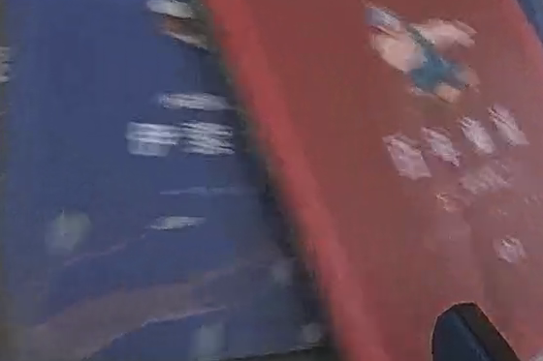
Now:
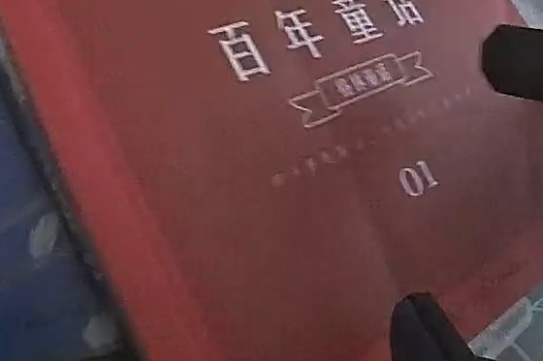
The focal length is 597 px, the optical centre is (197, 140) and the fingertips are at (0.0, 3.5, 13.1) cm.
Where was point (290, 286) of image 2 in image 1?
[427, 314]
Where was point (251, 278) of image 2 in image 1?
[405, 307]
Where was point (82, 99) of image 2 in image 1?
[308, 185]
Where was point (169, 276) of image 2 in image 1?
[357, 301]
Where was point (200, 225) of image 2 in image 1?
[377, 271]
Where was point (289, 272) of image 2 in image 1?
[427, 305]
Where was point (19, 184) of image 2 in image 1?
[263, 236]
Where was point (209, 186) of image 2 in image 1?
[383, 248]
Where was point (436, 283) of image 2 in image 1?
[518, 319]
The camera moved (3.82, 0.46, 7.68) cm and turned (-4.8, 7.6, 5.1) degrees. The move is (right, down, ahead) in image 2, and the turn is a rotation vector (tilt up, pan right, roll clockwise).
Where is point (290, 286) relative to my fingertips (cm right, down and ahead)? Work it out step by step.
Same point in image 1: (427, 314)
Lens distortion: too large to triangulate
Depth ≈ 12.9 cm
Right of the camera ≈ 2.1 cm
Down from the camera ≈ 3.3 cm
From the fingertips = (right, down, depth) - fingertips = (2.1, 3.3, 12.9) - (0.0, 3.5, 13.1) = (2.1, -0.2, -0.2) cm
Would the fingertips close on that exact spot? maybe
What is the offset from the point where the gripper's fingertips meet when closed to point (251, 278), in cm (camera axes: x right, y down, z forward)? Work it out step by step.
Same point in image 1: (405, 307)
Lens distortion: too large to triangulate
Depth ≈ 12.8 cm
Right of the camera = (x - centre x) * depth / focal length = (251 - 197) * 12.8 / 597 = 1.2 cm
Down from the camera = (y - centre y) * depth / focal length = (278 - 140) * 12.8 / 597 = 3.0 cm
From the fingertips = (right, down, depth) - fingertips = (1.2, 3.0, 12.8) - (0.0, 3.5, 13.1) = (1.2, -0.5, -0.3) cm
Would the fingertips close on that exact spot? yes
